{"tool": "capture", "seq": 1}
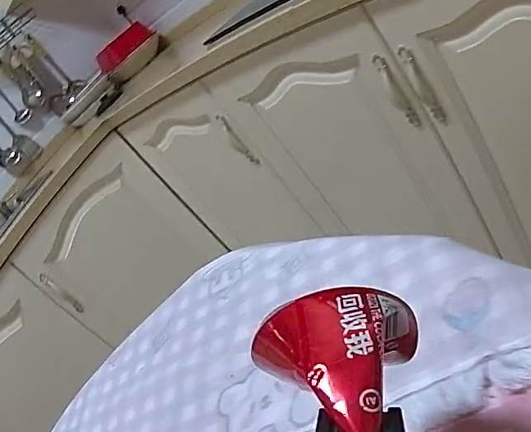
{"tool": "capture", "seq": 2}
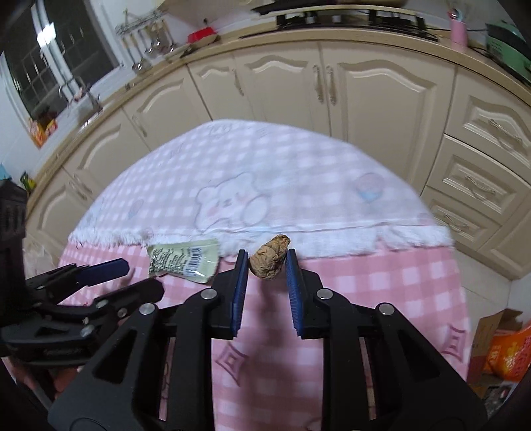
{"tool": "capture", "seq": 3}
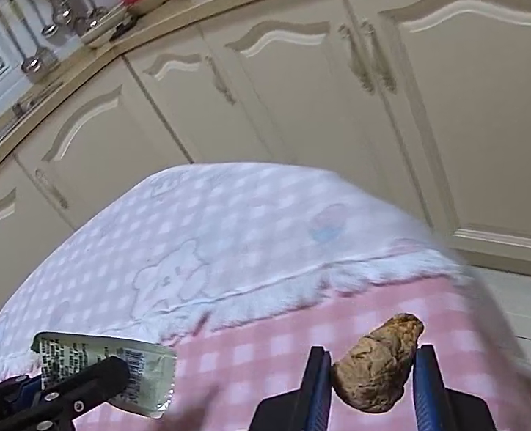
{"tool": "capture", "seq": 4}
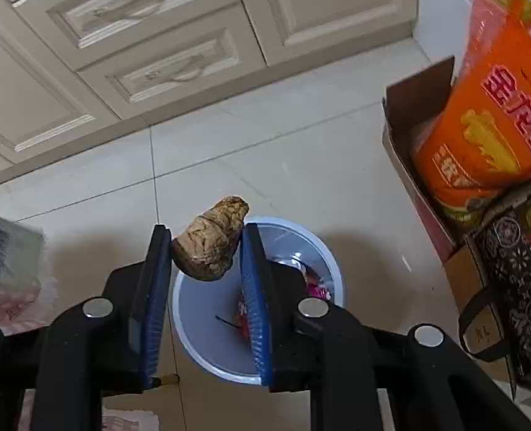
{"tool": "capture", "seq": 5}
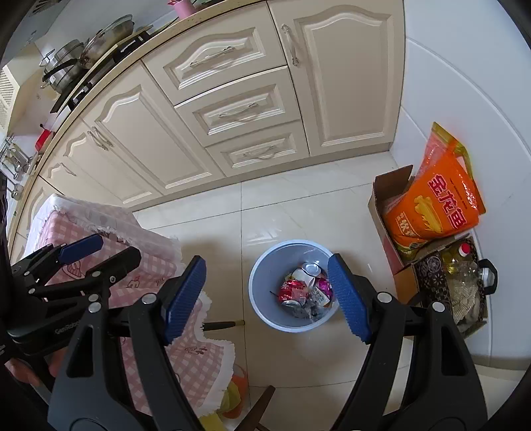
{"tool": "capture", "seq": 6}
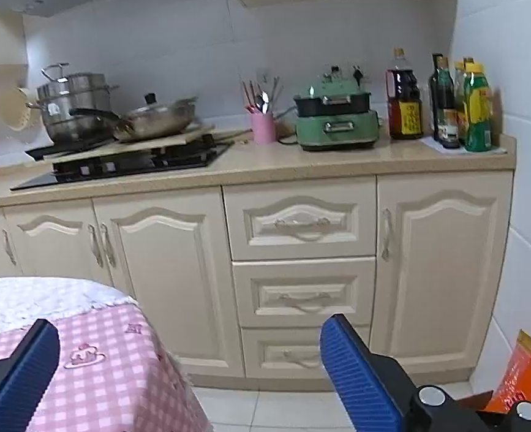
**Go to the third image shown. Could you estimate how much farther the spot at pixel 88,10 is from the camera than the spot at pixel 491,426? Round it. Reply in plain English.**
The offset in depth of the spot at pixel 88,10 relative to the spot at pixel 491,426 is 160cm.

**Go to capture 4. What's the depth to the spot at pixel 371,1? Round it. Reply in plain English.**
Judging by eye, the spot at pixel 371,1 is 76cm from the camera.

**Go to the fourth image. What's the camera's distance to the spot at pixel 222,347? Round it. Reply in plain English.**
Measured from the camera, the spot at pixel 222,347 is 62cm away.

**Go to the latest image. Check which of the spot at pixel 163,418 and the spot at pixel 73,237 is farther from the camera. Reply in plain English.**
In terms of distance to the camera, between the spot at pixel 163,418 and the spot at pixel 73,237 the larger belongs to the spot at pixel 73,237.

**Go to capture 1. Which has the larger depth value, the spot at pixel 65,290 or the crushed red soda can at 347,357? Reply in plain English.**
Of the pair the spot at pixel 65,290 and the crushed red soda can at 347,357, the one farther out is the spot at pixel 65,290.

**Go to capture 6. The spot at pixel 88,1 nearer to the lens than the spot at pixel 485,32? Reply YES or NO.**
NO

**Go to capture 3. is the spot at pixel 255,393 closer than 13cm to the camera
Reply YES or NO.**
NO

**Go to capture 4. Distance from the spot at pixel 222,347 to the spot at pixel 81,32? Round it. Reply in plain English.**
The spot at pixel 81,32 and the spot at pixel 222,347 sit about 66cm from each other.

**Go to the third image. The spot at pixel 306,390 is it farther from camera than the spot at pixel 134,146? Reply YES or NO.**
NO

